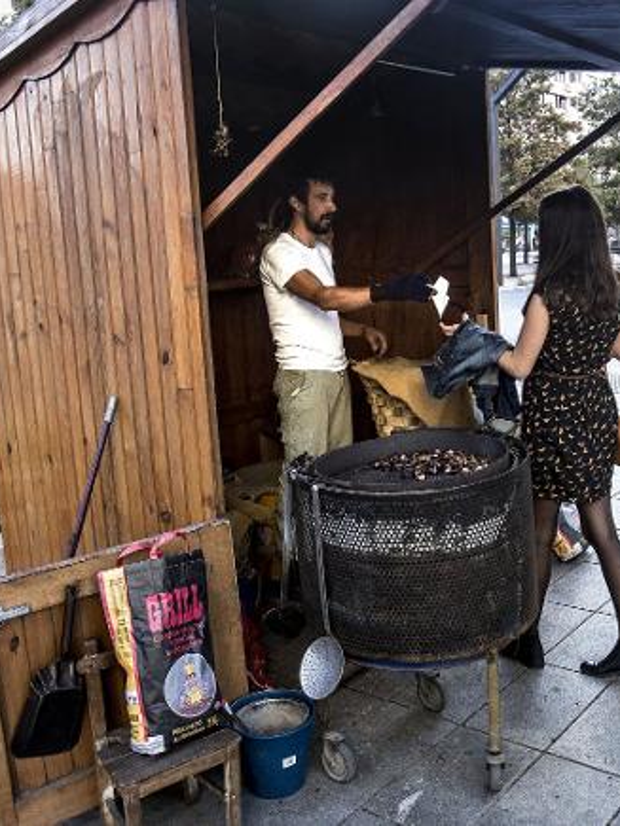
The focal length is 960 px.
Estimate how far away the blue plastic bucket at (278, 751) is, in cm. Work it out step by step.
Opposite edges: (272, 689), (272, 800)
Real size ≈ 37.0 cm
Apparent size = 800 - 689 = 111 px
Depth = focal length · real size / apparent size = 960 · 37.0 / 111 = 320.0 cm
